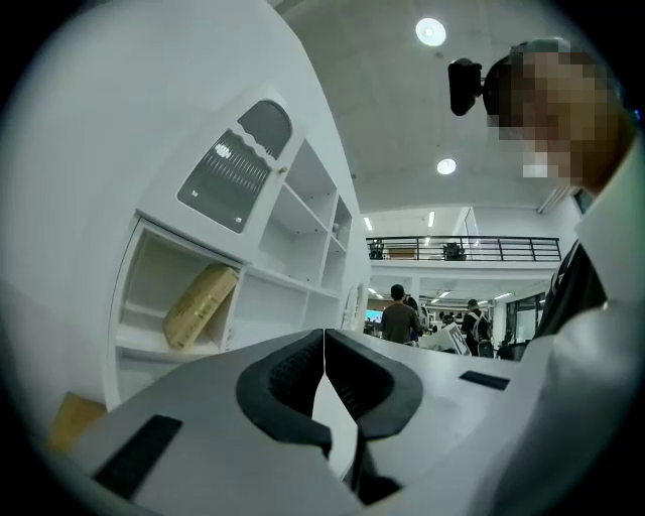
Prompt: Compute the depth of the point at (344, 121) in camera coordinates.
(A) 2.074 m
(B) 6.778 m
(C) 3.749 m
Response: (C)

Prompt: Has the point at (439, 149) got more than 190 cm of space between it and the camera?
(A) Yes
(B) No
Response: (A)

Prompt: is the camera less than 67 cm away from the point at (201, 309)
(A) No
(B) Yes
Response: (B)

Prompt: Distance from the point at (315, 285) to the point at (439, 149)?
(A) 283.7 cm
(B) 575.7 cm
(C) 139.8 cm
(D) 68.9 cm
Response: (B)

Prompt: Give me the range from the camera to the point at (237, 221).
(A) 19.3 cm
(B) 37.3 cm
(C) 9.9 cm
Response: (B)

